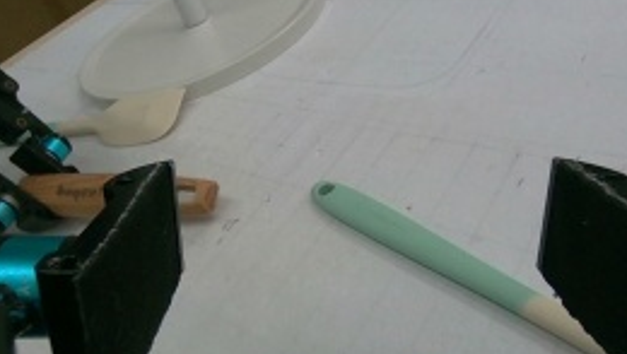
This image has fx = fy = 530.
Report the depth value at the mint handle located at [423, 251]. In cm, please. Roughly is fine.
19
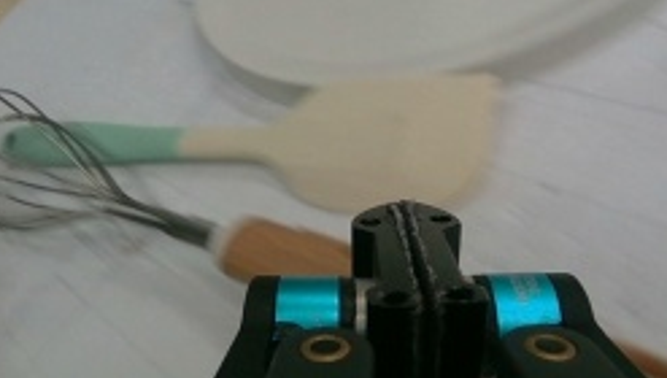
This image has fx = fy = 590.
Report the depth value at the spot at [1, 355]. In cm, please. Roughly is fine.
19
